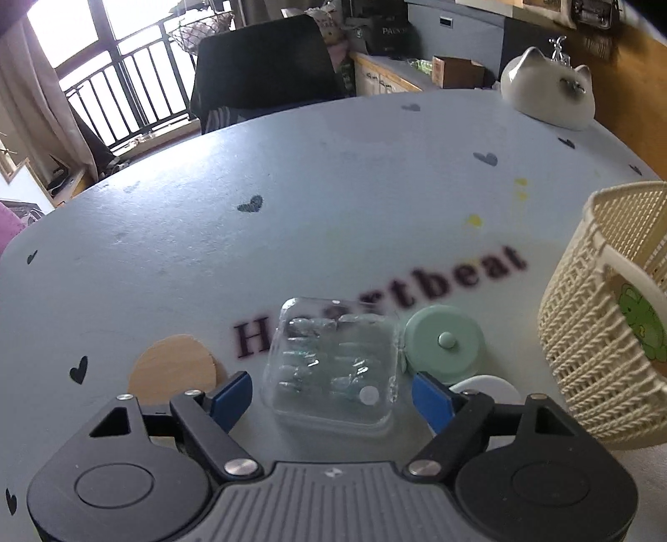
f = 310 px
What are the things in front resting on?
They are on a pale tabletop decorated with small dark hearts and lettering.
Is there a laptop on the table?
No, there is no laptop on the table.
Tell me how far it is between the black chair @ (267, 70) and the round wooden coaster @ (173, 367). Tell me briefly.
Somewhere around 40.5 inches.
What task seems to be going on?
Reaching for a clear plastic container.
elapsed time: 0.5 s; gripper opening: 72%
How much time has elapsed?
The elapsed time is 0.5 s.
